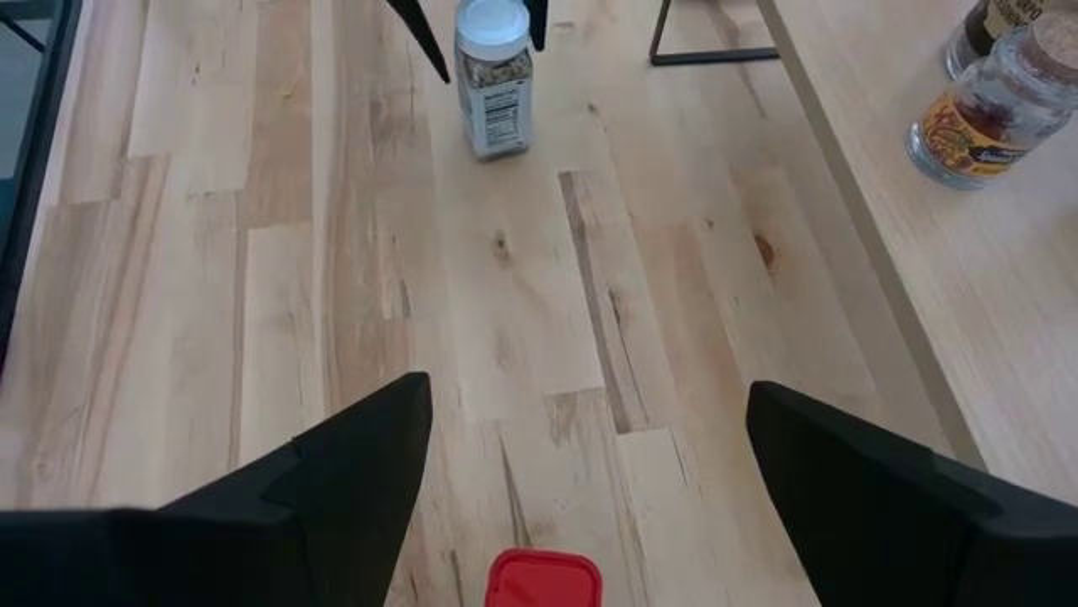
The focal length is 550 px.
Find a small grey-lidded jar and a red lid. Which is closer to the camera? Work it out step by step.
Small grey-lidded jar: at (489, 90), depth ≈ 34.3 cm
Red lid: at (541, 579), depth ≈ 22.6 cm
Compare the depths: 22.6 < 34.3
Closer: red lid
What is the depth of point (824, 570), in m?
0.083
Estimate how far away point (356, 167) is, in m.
0.402
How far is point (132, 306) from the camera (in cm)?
35.1
